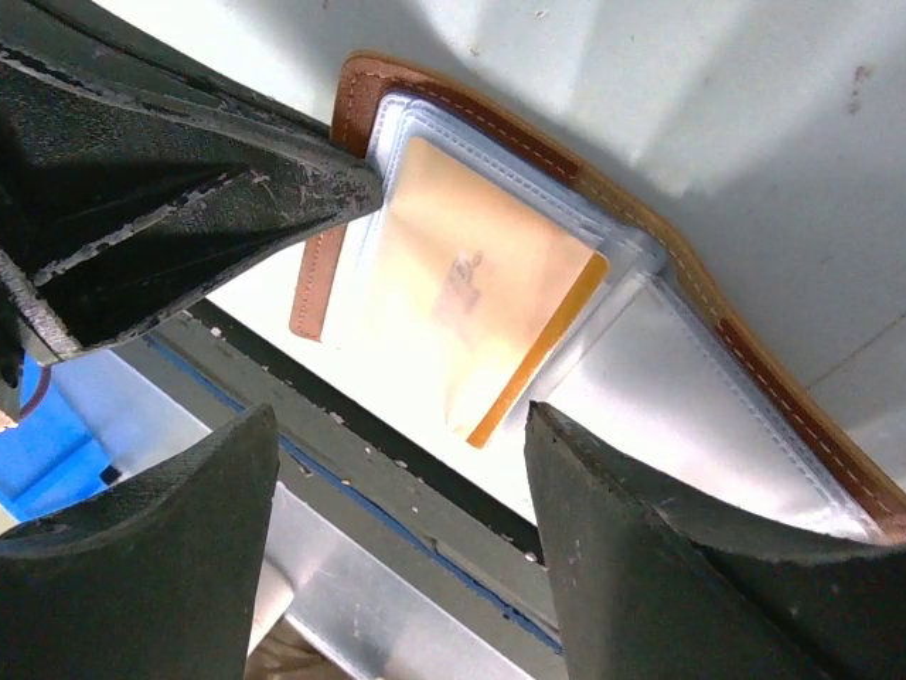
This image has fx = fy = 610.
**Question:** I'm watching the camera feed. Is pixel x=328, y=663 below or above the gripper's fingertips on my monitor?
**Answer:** Pixel x=328, y=663 appears below the gripper's fingertips in the photo.

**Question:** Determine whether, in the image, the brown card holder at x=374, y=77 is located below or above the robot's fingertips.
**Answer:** The brown card holder at x=374, y=77 appears above the robot's fingertips in the image.

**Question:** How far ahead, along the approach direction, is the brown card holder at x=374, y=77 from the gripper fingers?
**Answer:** That'd be 2.2 inches.

